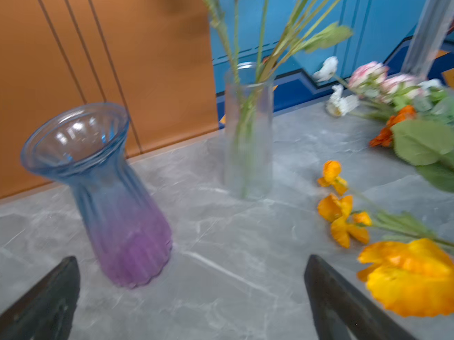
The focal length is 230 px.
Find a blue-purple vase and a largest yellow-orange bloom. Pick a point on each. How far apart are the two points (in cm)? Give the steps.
Blue-purple vase: pixel (117, 206), depth ≈ 25.7 cm
Largest yellow-orange bloom: pixel (411, 277), depth ≈ 17.5 cm
Gap in the image plane ≈ 25.1 cm
Depth gap = 25.7 - 17.5 = 8.2 cm
Total distance = sqrt(gap in the image plane^2 + depth gap^2) = sqrt(25.1^2 + 8.2^2) = 26.4 cm
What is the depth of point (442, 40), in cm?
59.9
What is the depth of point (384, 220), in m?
0.333
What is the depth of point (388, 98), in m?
0.498
